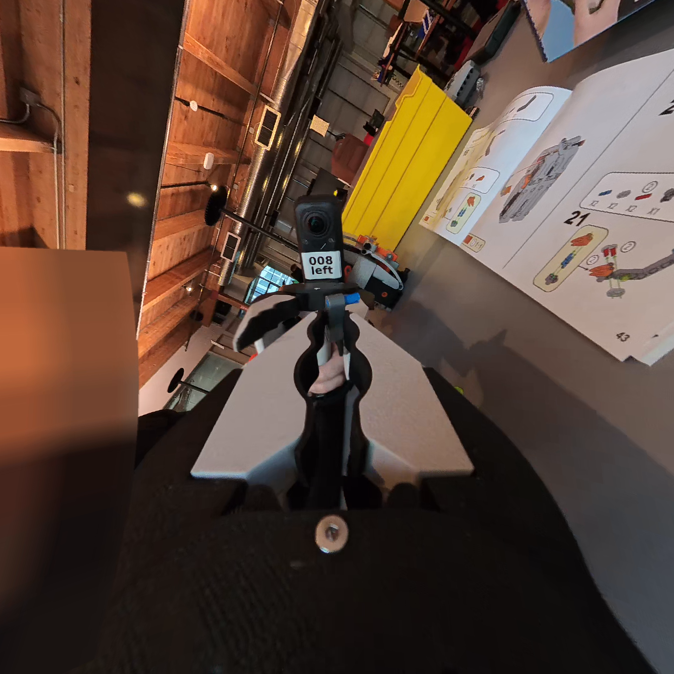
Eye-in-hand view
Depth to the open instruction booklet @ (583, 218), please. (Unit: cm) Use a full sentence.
The open instruction booklet @ (583, 218) appears at a camera distance of 14.7 cm.

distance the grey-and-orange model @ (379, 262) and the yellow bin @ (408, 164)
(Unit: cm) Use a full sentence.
The distance of the grey-and-orange model @ (379, 262) from the yellow bin @ (408, 164) is about 18.7 cm.

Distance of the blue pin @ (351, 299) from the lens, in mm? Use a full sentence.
The distance from the camera to the blue pin @ (351, 299) is 149 mm.

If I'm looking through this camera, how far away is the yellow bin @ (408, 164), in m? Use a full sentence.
Looking through the camera, the yellow bin @ (408, 164) is about 0.420 m away.

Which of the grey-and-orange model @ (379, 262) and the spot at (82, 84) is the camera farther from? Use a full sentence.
Seen from the camera, of the grey-and-orange model @ (379, 262) and the spot at (82, 84) the further one is the spot at (82, 84).

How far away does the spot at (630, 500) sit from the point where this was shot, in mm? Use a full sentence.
Seen from the camera, the spot at (630, 500) lies at a depth of 87 mm.

